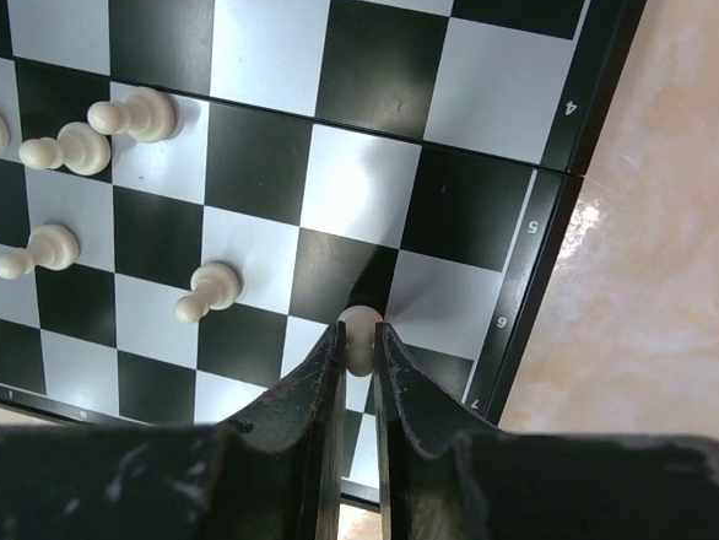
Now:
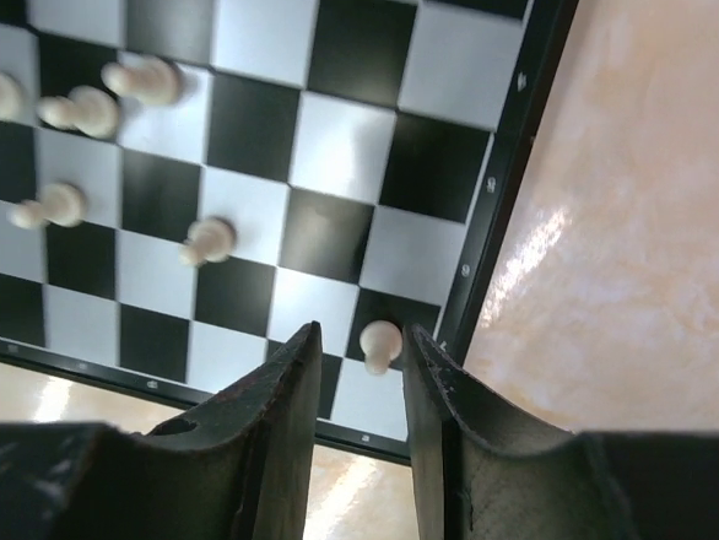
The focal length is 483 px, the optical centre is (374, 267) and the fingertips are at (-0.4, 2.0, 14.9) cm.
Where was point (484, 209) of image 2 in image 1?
[523, 254]
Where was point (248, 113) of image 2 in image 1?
[252, 148]
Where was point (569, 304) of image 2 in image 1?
[620, 355]
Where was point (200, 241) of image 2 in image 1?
[201, 287]
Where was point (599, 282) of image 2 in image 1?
[656, 331]
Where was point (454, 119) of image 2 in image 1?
[490, 154]
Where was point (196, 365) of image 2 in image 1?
[204, 415]
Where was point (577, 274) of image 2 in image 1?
[630, 322]
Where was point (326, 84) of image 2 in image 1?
[341, 113]
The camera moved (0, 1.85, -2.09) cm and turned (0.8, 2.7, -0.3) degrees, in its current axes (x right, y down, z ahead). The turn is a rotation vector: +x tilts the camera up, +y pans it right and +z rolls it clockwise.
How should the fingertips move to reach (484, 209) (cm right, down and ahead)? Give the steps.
In image 1: (523, 254)
Lens distortion: small
With the camera's turn undone = (523, 254) rotated by (-0.8, -2.7, 0.3) degrees = (498, 262)
Disparity in y = 262 - 209 = 53 px
Pixels from centre = 262 - 267 = -5 px
Depth = (focal length * move down - pixels from centre * move ahead) / disparity = (483 * 1.85 - (-5) * (-2.09)) / 53 = (893.55 - 10.45) / 53 = 883.1 / 53 = 16.7 cm
Right of the camera = (x - centre x) * depth / focal length = (484 - 374) * 16.7 / 483 = 3.8 cm
Down from the camera = (y - centre y) * depth / focal length = (209 - 267) * 16.7 / 483 = -2.0 cm
From the fingertips = (right, down, depth) - fingertips = (3.8, -2.0, 16.7) - (-0.4, 2.0, 14.9) = (4.2, -4.0, 1.8) cm
If I closed now, would that point be between the fingertips? no
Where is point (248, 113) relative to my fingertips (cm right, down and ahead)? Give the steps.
In image 1: (252, 148)
Lens distortion: small
With the camera's turn undone = (252, 148) rotated by (-0.8, -2.7, 0.3) degrees = (229, 153)
Disparity in y = 153 - 113 = 40 px
Pixels from centre = 153 - 267 = -114 px
Depth = (focal length * move down - pixels from centre * move ahead) / disparity = (483 * 1.85 - (-114) * (-2.09)) / 40 = (893.55 - 238.26) / 40 = 655.29 / 40 = 16.4 cm
Right of the camera = (x - centre x) * depth / focal length = (248 - 374) * 16.4 / 483 = -4.3 cm
Down from the camera = (y - centre y) * depth / focal length = (113 - 267) * 16.4 / 483 = -5.2 cm
From the fingertips = (right, down, depth) - fingertips = (-4.3, -5.2, 16.4) - (-0.4, 2.0, 14.9) = (-3.9, -7.2, 1.5) cm
If I closed now, would that point be between the fingertips? no
